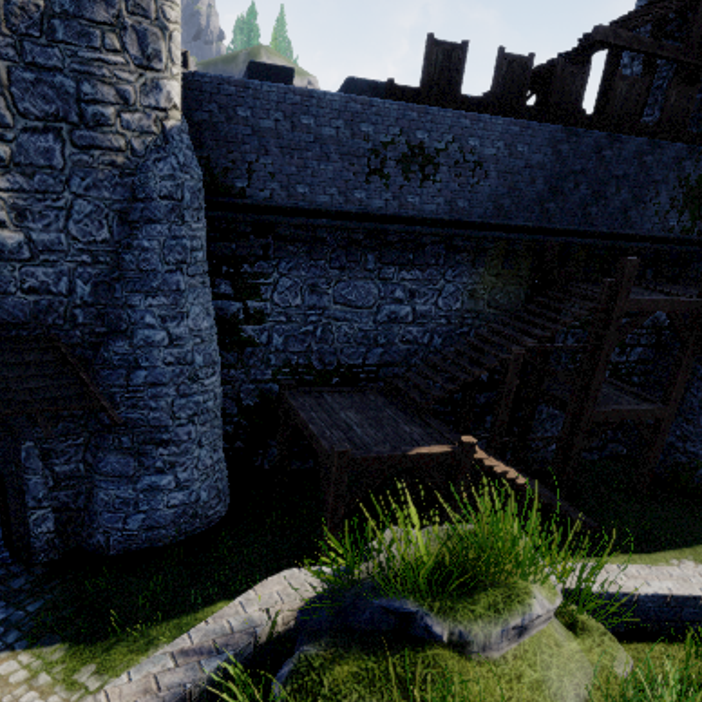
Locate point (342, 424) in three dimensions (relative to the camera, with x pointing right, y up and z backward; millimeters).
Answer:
(-222, -1741, -13254)

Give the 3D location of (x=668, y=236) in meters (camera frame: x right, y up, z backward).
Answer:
(9.77, 3.40, -19.31)

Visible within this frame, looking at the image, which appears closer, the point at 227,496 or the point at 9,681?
the point at 9,681

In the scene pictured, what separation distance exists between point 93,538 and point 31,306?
542cm

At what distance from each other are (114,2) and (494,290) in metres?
12.1

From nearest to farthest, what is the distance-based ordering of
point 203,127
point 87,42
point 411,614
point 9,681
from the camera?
point 411,614 < point 9,681 < point 87,42 < point 203,127

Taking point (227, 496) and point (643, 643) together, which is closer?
point (643, 643)

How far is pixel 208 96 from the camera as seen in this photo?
43.8 feet

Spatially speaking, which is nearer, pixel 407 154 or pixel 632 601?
pixel 632 601

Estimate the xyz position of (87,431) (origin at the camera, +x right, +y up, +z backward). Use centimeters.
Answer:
(-587, -181, -1237)

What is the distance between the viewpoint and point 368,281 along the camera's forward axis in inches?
652

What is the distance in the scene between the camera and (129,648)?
1004 centimetres

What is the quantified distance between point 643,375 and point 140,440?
698 inches

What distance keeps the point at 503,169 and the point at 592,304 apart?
4367 mm

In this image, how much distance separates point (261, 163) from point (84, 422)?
7.22 meters

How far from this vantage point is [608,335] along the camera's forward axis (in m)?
15.5

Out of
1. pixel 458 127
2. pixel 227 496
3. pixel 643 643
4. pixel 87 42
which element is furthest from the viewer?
pixel 458 127

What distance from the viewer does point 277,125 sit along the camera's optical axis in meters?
14.1

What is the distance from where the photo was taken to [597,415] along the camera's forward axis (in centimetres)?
1631

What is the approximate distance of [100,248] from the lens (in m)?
11.6

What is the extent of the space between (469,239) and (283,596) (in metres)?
13.8

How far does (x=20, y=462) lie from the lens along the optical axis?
11.8 metres

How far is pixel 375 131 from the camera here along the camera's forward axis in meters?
15.0
